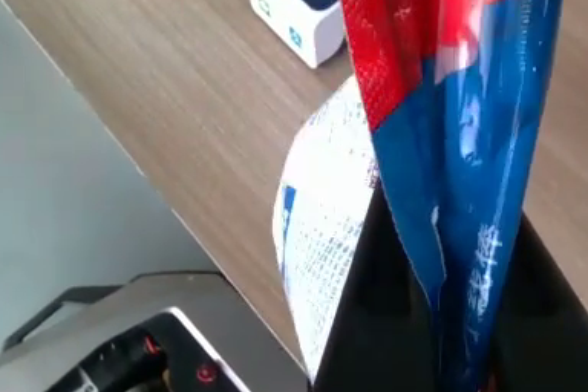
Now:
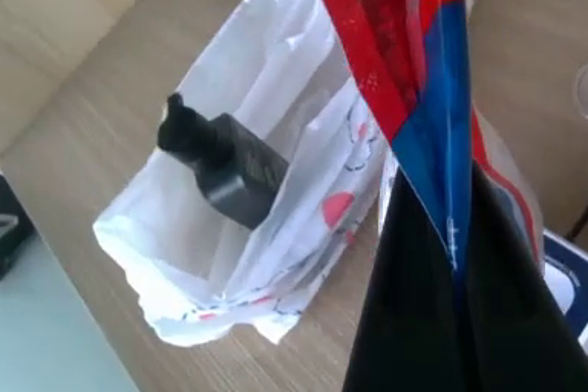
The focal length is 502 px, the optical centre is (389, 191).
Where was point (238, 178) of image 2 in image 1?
out of view
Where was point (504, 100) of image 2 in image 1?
out of view
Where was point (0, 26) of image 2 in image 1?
out of view
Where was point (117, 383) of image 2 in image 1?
out of view
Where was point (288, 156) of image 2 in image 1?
out of view
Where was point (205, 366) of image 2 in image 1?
out of view
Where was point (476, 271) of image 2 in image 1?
on the gripper
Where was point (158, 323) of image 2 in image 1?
out of view
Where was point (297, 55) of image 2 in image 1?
out of view
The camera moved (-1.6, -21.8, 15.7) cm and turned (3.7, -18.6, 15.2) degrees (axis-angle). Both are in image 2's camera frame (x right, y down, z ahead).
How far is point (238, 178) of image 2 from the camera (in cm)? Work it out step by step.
In image 1: out of view, so can't triangulate
Depth: about 32.2 cm
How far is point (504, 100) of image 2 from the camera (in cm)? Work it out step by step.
In image 1: out of view, so can't triangulate
Depth: about 37.8 cm
